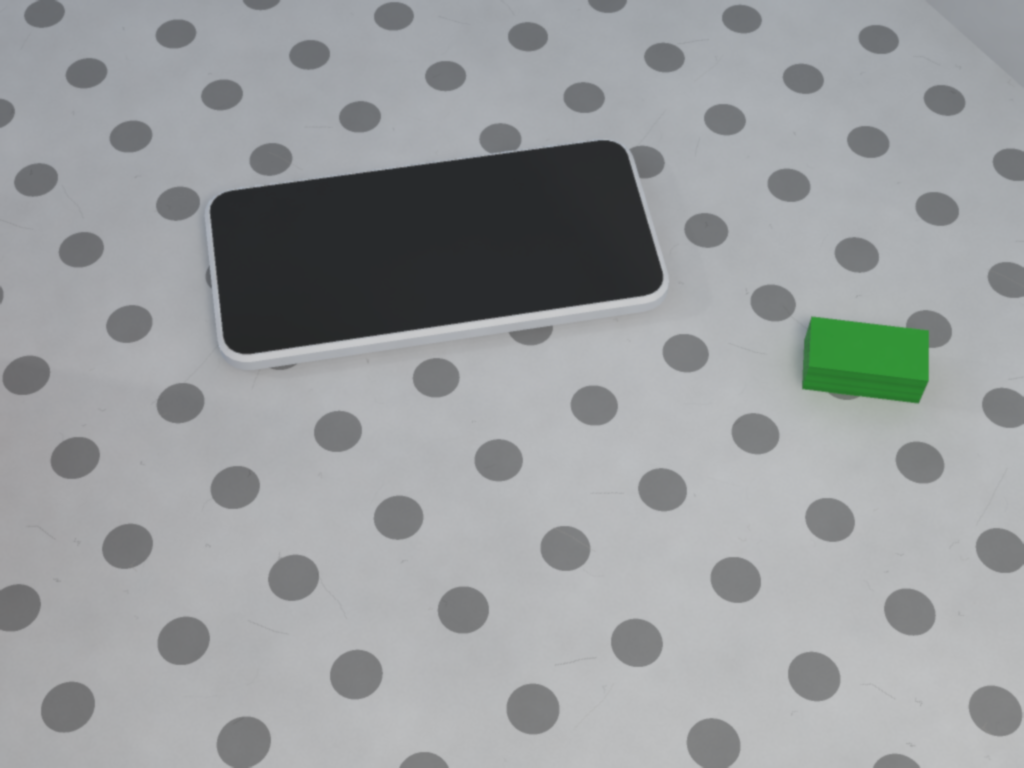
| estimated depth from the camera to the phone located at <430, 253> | 543 millimetres |
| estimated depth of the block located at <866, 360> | 514 millimetres |
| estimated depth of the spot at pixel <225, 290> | 534 millimetres |
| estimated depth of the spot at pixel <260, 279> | 536 millimetres |
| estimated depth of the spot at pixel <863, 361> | 514 millimetres |
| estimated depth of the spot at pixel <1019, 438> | 515 millimetres |
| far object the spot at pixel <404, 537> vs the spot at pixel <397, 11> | the spot at pixel <397, 11> |
